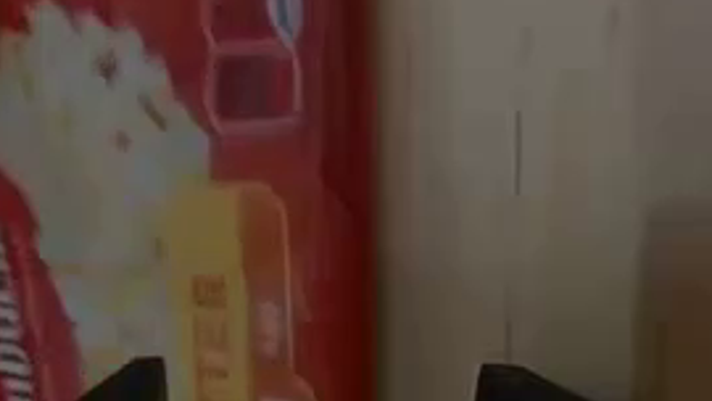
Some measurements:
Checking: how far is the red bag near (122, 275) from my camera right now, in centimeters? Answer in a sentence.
Seen from the camera, the red bag near (122, 275) lies at a depth of 12.6 cm.
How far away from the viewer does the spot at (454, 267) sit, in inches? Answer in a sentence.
The camera sees the spot at (454, 267) at a depth of 4.2 in.
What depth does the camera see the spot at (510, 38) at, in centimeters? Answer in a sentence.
From the viewpoint of this photo, the spot at (510, 38) is 10.2 cm away.
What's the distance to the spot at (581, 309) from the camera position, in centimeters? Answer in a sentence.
The camera is separated from the spot at (581, 309) by 10.1 cm.
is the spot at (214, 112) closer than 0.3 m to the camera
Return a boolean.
True
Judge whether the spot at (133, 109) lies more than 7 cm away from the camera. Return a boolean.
True
